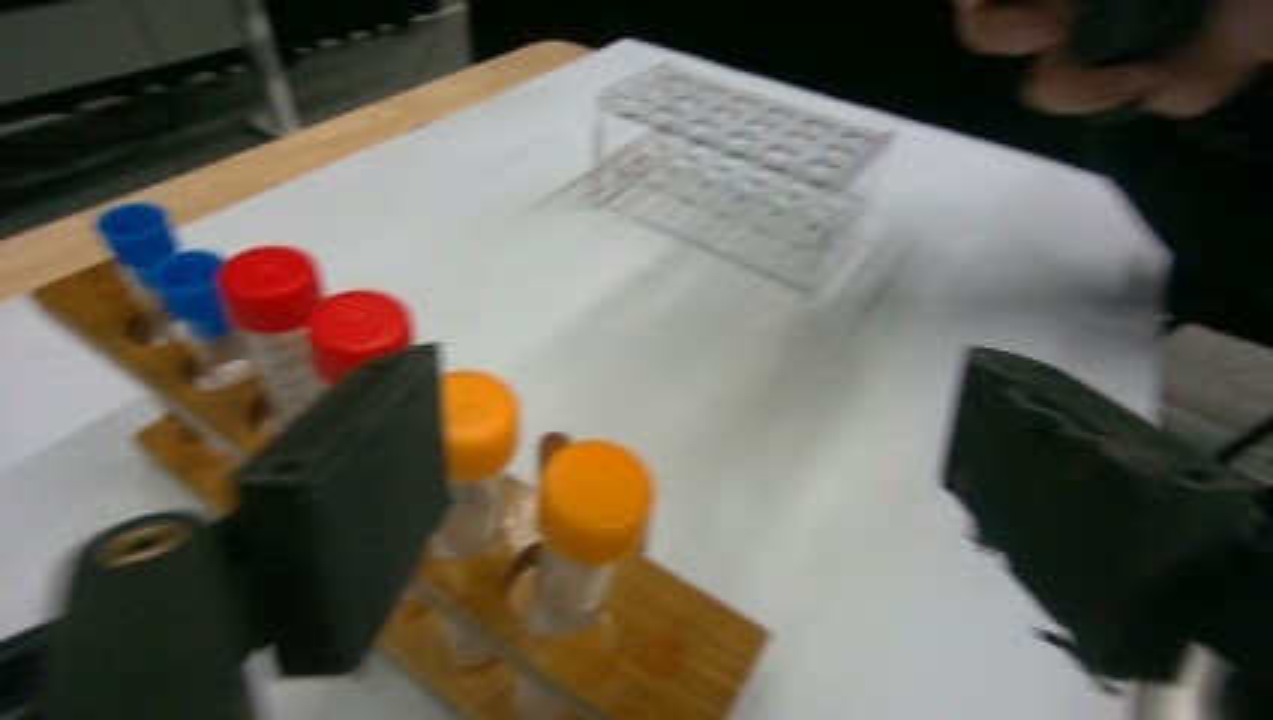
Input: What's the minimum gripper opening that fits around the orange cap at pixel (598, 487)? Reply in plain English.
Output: Around 19 mm, I'd say.
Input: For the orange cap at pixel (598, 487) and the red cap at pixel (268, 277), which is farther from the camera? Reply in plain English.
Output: Looks like the red cap.
